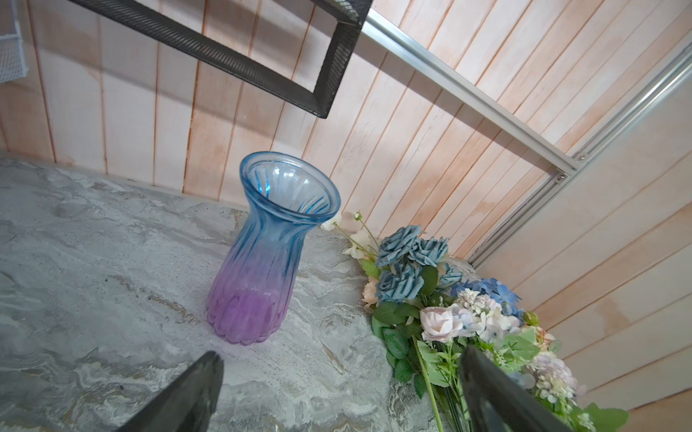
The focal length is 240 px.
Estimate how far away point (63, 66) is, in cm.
34.6
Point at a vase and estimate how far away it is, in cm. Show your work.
Location: (294, 200)
Opposite edges: (251, 343), (297, 158)
Size in pixels = √((297 − 251)² + (343 − 158)²) = 191 px
Actual size ≈ 22.5 cm
Depth = focal length × actual size / size in pixels = 240 × 22.5 / 191 = 28.3 cm
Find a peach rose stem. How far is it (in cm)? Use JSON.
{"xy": [429, 387], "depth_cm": 35.3}
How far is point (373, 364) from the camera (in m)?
0.390
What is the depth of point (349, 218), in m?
0.643
